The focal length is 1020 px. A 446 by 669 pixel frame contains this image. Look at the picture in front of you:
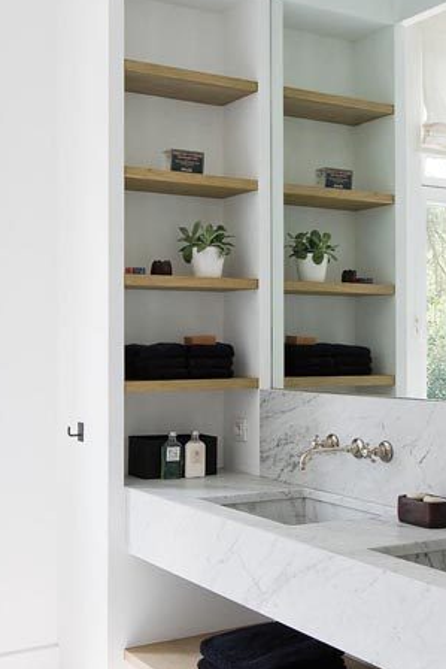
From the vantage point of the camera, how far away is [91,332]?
3062 mm

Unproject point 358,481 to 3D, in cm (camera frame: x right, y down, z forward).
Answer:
(37, 40, 277)

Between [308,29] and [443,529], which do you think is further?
[308,29]

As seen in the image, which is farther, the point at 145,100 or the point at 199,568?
the point at 145,100

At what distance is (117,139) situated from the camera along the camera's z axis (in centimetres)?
295

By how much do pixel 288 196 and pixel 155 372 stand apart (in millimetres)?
671

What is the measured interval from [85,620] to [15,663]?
32 cm

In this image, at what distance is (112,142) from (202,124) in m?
0.51

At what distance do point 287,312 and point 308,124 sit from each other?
0.57 meters

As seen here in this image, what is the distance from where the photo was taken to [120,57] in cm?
294

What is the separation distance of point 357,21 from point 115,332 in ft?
3.68

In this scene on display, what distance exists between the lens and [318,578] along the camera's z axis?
7.06 feet

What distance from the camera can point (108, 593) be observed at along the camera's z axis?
9.85ft

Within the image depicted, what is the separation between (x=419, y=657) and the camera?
1.86 meters

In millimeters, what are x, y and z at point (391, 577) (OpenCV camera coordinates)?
(317, 453, 1932)

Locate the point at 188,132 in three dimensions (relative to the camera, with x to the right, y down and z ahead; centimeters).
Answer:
(-11, -67, 332)

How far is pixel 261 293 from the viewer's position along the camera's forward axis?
125 inches

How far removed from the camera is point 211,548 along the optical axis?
101 inches

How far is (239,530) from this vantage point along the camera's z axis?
96.0 inches

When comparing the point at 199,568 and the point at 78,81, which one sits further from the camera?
the point at 78,81

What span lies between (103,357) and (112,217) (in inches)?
16.1
